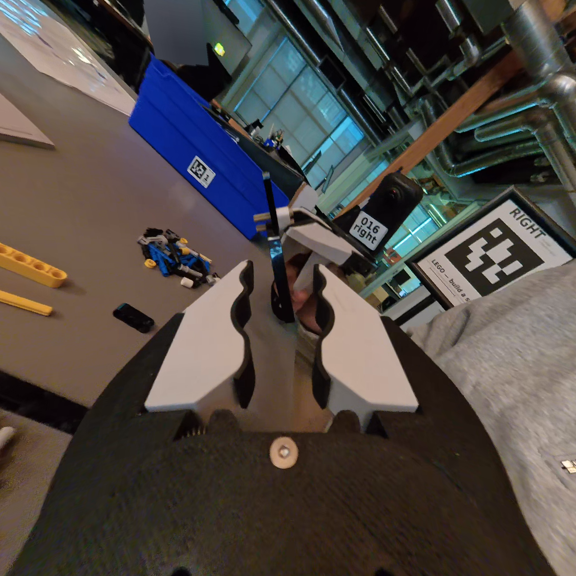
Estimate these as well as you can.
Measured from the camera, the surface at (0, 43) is 0.27 metres away.
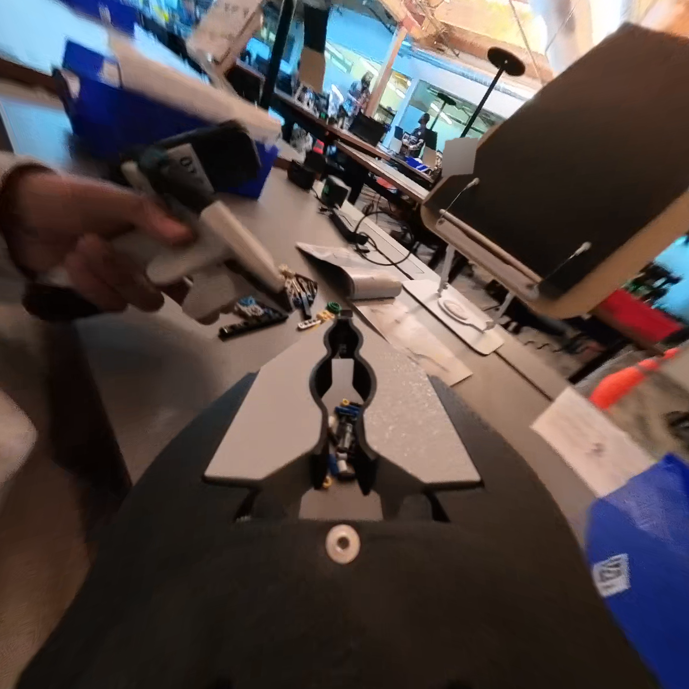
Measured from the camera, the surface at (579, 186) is 0.44 metres away.
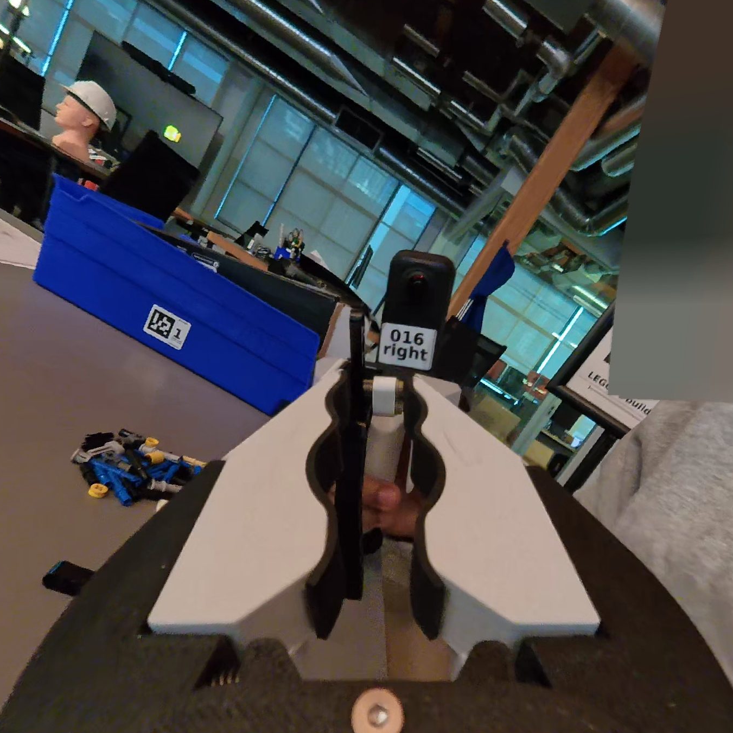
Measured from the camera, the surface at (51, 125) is 5.46 metres away.
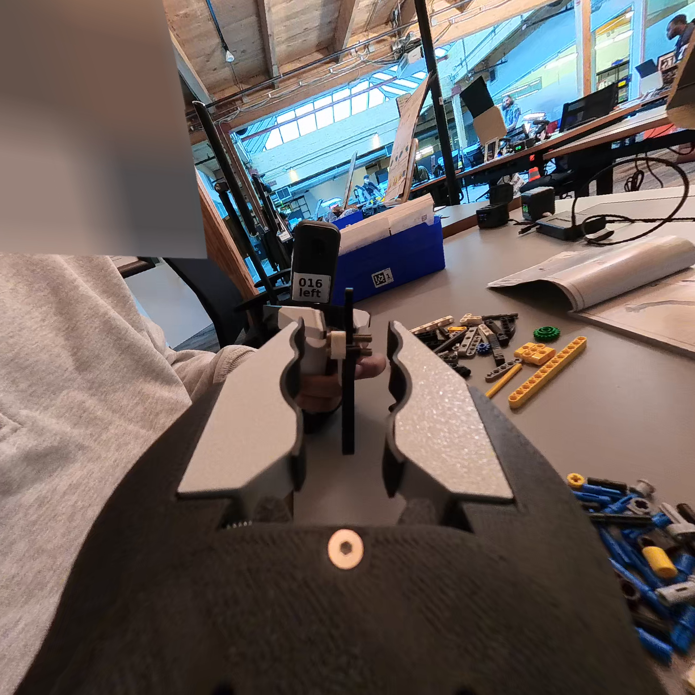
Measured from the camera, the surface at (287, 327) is 0.12 metres away.
